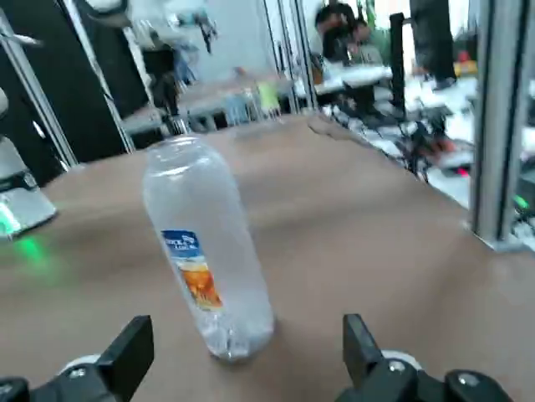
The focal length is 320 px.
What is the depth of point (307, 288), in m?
0.440
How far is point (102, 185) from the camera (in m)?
1.138
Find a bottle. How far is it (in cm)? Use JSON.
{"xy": [190, 188], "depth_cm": 27.7}
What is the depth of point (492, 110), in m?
0.353
